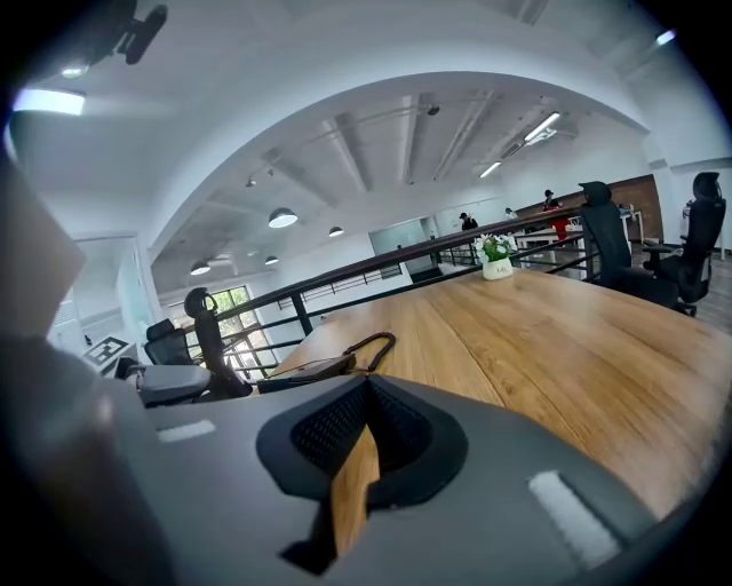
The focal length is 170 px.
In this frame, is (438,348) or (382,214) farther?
(382,214)

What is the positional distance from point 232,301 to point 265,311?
1.289 meters

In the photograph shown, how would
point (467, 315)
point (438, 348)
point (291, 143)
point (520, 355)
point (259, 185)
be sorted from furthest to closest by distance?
point (259, 185), point (291, 143), point (467, 315), point (438, 348), point (520, 355)

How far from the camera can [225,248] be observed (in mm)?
4244

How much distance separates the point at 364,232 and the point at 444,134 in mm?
3738

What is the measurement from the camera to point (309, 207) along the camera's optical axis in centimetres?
505.4

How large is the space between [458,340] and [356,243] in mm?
5973

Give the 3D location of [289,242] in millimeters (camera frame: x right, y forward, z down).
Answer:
(-2886, 5872, -1731)

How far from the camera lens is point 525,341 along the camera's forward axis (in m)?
0.249

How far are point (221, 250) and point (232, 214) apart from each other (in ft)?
4.490

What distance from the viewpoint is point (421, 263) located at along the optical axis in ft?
20.597

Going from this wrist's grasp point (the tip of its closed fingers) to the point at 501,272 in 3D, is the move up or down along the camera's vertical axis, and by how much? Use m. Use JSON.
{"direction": "up", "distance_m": 0.119}

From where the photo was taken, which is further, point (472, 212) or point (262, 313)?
point (262, 313)

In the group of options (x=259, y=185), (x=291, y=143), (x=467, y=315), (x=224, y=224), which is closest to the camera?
(x=467, y=315)

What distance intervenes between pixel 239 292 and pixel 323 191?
475.0cm

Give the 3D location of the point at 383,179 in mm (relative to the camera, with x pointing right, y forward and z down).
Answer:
(462, 4979, -3527)

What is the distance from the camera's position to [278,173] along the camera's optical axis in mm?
2951

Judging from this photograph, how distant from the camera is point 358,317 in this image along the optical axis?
2.319 ft

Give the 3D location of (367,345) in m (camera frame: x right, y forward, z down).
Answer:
(-0.004, 0.457, 0.151)

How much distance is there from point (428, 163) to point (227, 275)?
6734mm

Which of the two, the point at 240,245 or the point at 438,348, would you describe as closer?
the point at 438,348

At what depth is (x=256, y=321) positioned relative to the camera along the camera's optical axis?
5932 mm

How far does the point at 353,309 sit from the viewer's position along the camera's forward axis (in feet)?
2.773

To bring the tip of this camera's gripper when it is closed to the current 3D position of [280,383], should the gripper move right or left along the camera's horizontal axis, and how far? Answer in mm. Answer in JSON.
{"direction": "left", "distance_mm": 124}

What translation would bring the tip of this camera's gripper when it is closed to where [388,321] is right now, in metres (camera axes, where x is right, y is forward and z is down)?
(0.071, 0.469, 0.053)

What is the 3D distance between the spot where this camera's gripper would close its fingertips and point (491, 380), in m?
0.232

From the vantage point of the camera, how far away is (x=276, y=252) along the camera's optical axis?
595.4 cm
